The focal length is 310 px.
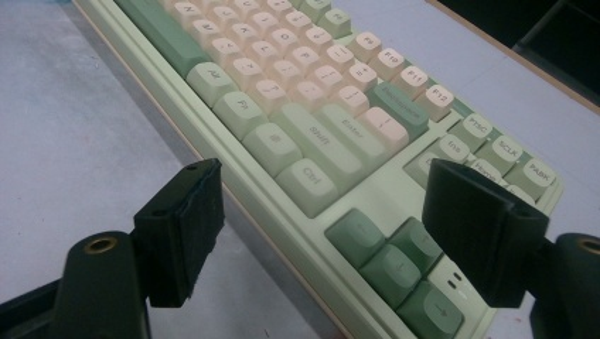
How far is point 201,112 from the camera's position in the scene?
0.142 m

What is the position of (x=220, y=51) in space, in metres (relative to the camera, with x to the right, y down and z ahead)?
(-0.041, -0.061, 0.159)

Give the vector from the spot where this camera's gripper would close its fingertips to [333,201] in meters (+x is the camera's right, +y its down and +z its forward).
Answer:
(0.005, 0.007, 0.017)

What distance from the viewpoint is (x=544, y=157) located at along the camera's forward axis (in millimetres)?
247

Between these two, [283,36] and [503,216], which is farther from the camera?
[283,36]

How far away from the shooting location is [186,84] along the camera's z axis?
0.492ft

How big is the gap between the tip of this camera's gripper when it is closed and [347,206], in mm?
24

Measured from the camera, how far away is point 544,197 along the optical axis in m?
0.162

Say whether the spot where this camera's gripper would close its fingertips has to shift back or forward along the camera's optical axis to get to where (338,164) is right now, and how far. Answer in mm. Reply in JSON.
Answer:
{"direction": "forward", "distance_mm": 21}

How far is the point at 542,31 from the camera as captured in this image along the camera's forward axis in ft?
4.200

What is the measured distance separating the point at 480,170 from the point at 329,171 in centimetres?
7.9

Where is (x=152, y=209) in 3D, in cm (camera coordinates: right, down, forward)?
(-3.2, 0.9, 6.6)

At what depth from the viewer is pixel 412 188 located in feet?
0.477

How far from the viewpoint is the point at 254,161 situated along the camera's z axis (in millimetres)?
133

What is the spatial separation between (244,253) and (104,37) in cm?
15.2

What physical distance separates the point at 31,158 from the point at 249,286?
106 millimetres

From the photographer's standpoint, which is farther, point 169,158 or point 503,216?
point 169,158

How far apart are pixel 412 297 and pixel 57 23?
0.780 ft

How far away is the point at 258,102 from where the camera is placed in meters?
0.150

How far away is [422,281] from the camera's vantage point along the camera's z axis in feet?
0.385

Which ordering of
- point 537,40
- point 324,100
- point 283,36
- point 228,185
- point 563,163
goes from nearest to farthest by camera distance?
1. point 228,185
2. point 324,100
3. point 283,36
4. point 563,163
5. point 537,40

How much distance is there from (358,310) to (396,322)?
14 millimetres

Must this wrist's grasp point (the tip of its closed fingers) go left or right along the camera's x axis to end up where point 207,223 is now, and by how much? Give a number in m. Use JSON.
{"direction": "left", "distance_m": 0.034}

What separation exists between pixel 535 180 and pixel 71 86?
0.242 meters

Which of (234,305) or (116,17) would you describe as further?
(116,17)

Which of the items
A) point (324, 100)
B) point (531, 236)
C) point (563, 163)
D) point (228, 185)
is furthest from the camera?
point (563, 163)

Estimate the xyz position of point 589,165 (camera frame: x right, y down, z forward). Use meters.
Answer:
(0.245, -0.003, 0.258)
